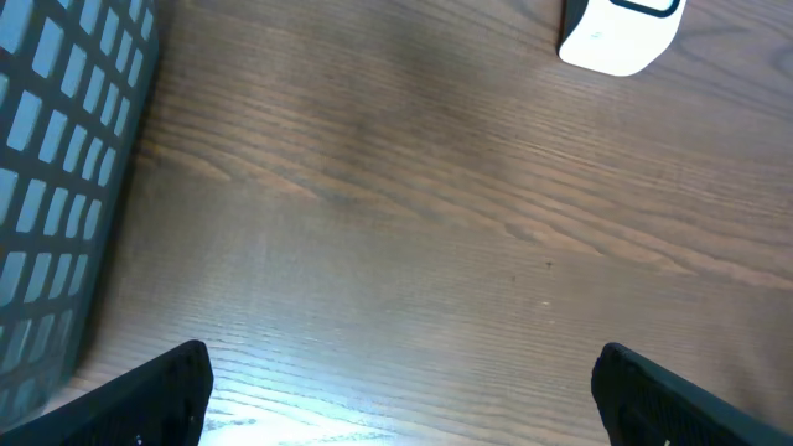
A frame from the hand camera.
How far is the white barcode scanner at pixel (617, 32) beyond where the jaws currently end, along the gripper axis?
Approximately 32.7 cm.
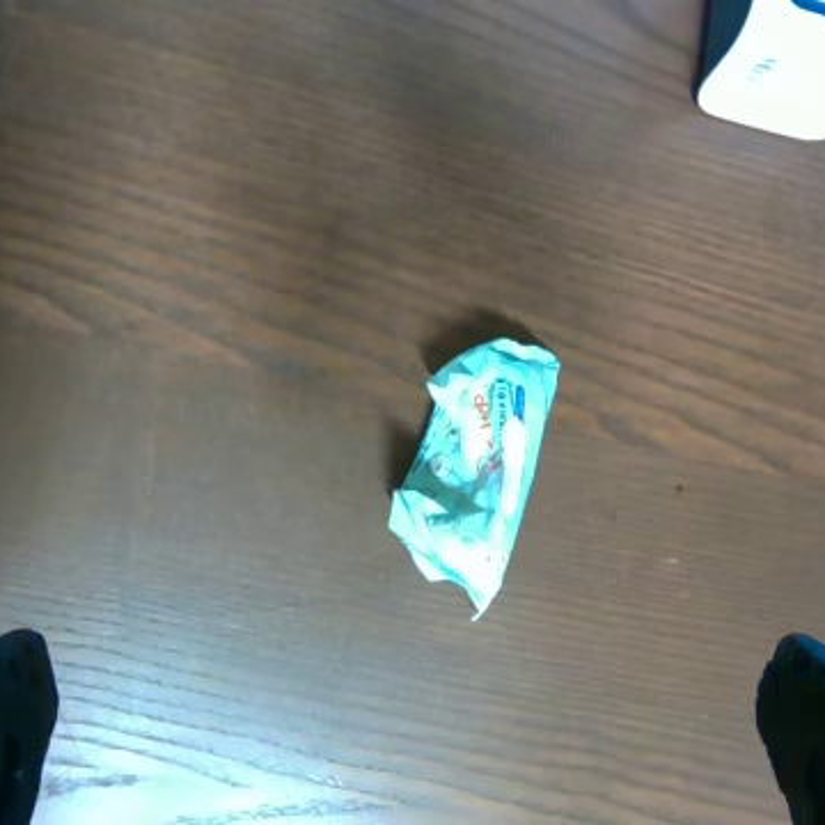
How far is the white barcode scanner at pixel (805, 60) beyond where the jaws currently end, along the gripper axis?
Approximately 32.7 cm.
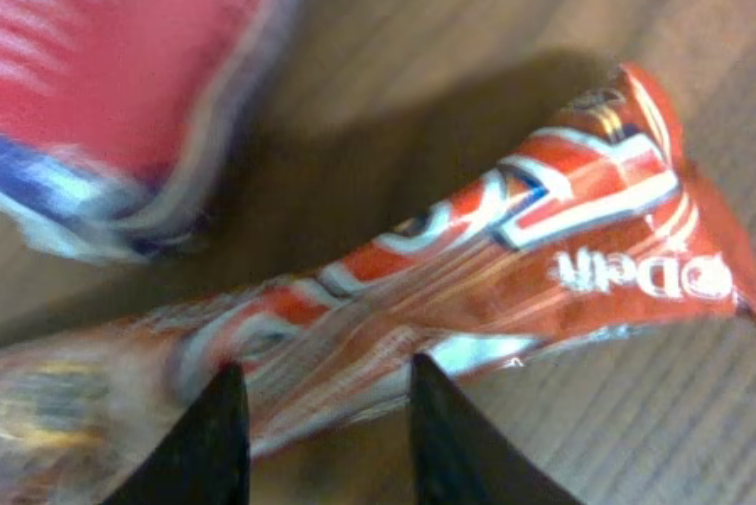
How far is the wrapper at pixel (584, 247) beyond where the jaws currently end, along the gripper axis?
Approximately 1.3 cm.
